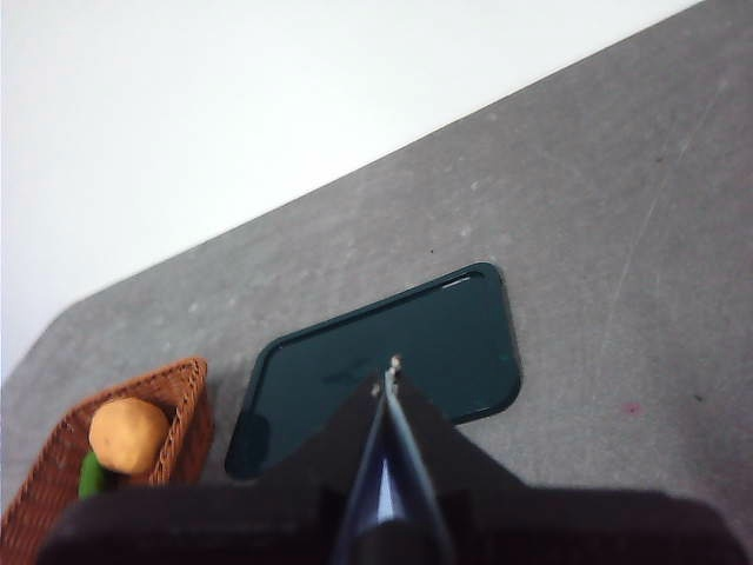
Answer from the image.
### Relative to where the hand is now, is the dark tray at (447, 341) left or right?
right

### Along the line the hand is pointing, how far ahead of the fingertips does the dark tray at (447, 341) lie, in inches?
11.5

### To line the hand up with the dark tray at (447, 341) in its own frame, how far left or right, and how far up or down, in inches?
2.0 right and 5.4 down

